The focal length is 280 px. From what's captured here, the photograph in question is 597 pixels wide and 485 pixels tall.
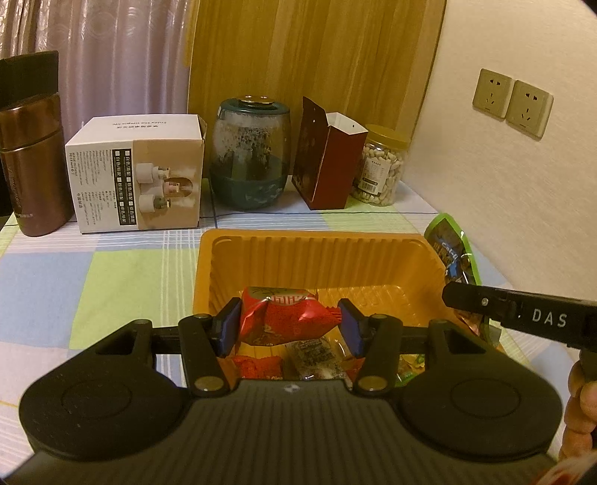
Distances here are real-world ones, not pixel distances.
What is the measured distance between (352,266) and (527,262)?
1.122 ft

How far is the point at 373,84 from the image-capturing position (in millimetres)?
487

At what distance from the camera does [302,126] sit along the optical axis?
45.7cm

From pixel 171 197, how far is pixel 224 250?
12.4 centimetres

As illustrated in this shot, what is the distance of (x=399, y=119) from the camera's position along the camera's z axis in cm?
55.8

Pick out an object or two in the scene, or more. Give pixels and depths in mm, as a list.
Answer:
- orange tray [317,242]: 295 mm
- red wrapped snack [287,317]: 136 mm

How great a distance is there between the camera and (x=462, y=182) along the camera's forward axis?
0.48 metres

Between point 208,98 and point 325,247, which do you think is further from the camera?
point 208,98

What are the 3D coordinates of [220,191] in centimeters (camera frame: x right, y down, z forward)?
(-10.6, -6.6, 40.4)

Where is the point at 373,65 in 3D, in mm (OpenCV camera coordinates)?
(163, -337, 460)

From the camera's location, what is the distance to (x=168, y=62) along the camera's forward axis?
3.125 feet

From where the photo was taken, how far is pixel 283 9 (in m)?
0.35

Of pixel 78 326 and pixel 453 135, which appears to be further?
pixel 453 135

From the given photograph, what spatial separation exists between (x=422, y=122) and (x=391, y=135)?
0.18m

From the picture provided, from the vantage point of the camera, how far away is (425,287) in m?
0.30

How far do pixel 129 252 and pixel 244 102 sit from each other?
0.25 m

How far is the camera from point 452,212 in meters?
0.52
